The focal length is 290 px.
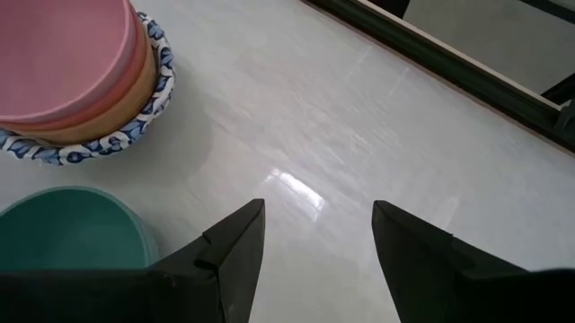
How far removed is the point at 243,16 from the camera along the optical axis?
0.379m

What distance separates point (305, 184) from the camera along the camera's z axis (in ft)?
1.017

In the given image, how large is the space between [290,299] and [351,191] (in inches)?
4.84

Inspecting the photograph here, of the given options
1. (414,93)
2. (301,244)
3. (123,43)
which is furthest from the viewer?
(414,93)

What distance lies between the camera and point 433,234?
0.076 metres

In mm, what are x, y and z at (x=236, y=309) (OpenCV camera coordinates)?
(-14, 37, 74)

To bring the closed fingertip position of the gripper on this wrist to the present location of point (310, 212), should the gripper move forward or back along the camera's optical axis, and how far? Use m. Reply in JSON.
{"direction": "forward", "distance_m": 0.192}

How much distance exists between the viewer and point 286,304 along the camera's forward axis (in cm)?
27.6

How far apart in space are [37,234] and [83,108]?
13.2 centimetres

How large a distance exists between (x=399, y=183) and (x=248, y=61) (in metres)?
0.228

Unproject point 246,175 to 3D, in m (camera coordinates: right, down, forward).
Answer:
(-0.047, 0.013, 0.315)

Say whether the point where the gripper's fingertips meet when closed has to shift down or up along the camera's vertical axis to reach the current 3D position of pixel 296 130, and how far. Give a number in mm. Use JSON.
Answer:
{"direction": "up", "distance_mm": 56}

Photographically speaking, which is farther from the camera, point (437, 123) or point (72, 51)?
point (437, 123)

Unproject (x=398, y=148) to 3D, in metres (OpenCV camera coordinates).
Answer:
(0.119, -0.017, 0.318)

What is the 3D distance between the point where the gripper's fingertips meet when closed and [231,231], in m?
0.042

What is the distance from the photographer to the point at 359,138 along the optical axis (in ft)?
1.061

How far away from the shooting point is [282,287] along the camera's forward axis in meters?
0.281

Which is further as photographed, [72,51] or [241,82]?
[241,82]

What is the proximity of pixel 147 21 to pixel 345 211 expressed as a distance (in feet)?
0.961

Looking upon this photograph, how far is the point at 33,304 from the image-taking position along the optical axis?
35 millimetres

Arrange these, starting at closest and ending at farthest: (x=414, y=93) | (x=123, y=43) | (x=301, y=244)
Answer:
(x=123, y=43)
(x=301, y=244)
(x=414, y=93)

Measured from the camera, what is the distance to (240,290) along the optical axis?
77 mm

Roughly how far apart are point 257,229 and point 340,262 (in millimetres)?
218

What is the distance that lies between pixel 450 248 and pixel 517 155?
1.058ft

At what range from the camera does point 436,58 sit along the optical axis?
33.9 centimetres

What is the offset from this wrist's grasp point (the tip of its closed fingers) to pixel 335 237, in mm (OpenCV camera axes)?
(36, 56, 183)
